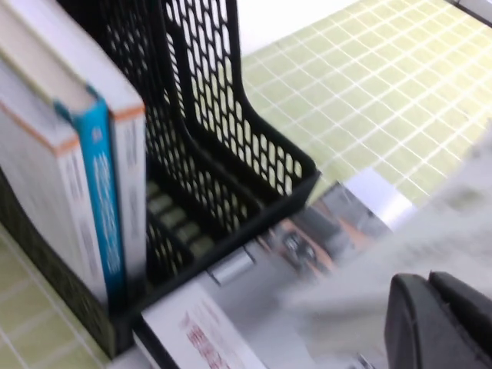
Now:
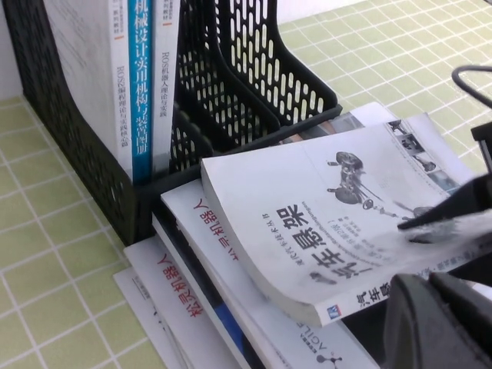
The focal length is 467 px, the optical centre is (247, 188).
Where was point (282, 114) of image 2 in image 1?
[257, 173]
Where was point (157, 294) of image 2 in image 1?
out of view
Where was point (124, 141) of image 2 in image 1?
[94, 272]
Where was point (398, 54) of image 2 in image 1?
[365, 80]
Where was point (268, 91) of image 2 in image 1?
[240, 149]
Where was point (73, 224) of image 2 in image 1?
[47, 338]
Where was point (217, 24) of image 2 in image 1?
[178, 82]
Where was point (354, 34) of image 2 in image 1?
[318, 60]
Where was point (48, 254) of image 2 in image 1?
out of view
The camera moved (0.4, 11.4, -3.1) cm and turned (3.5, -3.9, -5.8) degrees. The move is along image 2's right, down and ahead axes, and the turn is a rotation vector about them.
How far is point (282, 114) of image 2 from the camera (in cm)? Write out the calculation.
Same point in image 1: (257, 173)
Lens distortion: small
Corrected for the turn = (257, 173) rotated by (-3.5, 3.9, 5.8) degrees = (289, 204)
Shift in y = 204 - 114 = 90 px
Pixels from centre = 204 - 188 = 16 px
Depth = (focal length × move down - pixels from centre × move ahead) / shift = (467 × 11.4 - 16 × (-3.1)) / 90 = (5323.8 - (-49.6)) / 90 = 5373.4 / 90 = 59.7 cm
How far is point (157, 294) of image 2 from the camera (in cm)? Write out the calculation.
Same point in image 1: out of view, so can't triangulate
Depth ≈ 41.1 cm
